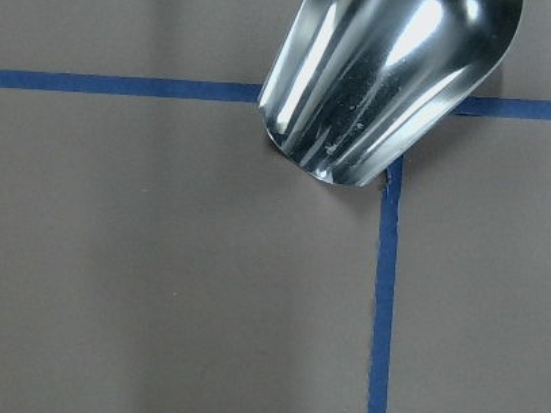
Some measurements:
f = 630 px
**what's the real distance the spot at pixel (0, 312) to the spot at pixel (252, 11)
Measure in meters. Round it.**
0.21 metres.

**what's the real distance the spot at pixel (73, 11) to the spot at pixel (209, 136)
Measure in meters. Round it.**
0.10 metres.

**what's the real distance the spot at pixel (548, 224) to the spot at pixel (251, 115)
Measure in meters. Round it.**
0.17 metres.

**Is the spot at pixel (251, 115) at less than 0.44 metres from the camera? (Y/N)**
Y.

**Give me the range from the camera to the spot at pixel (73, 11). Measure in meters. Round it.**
0.35 metres.

